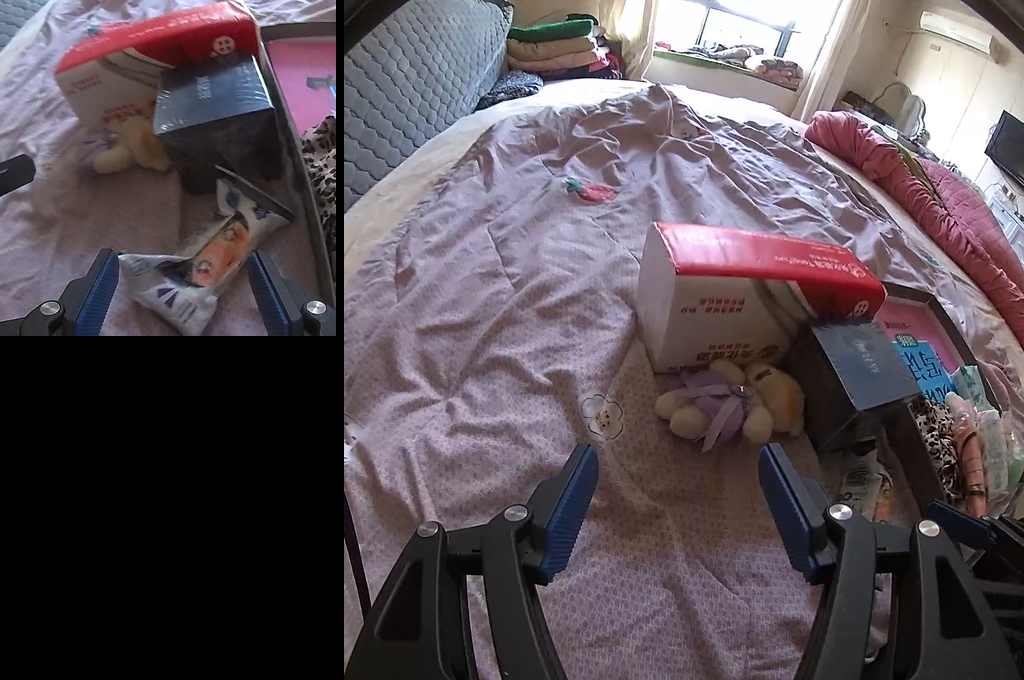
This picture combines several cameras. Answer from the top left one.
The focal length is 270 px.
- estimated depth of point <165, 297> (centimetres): 14.0
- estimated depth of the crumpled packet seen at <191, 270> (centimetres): 14.4
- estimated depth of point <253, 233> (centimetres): 15.1
